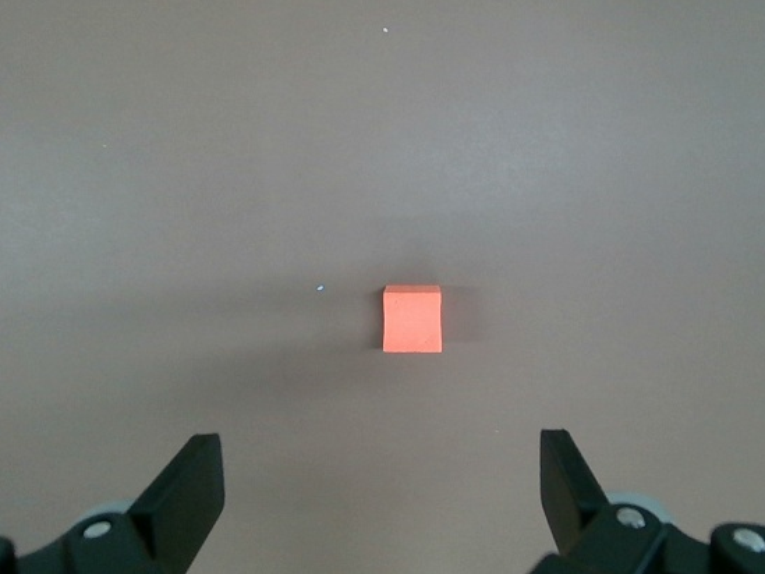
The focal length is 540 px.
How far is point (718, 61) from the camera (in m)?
0.595
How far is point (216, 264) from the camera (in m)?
0.612
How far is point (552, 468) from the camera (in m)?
0.136
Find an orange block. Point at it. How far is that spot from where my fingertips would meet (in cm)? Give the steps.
Where the fingertips would meet: pixel (381, 440), depth ≈ 16.4 cm
Orange block: pixel (411, 305), depth ≈ 55.5 cm
Forward = object depth - fingertip depth = 55.5 - 16.4 = 39.1 cm
Right of the fingertips ≈ 0.5 cm
Down from the fingertips ≈ 0.3 cm
Total distance = sqrt(forward^2 + right^2 + down^2) = sqrt(39.1^2 + 0.5^2 + 0.3^2) = 39.1 cm
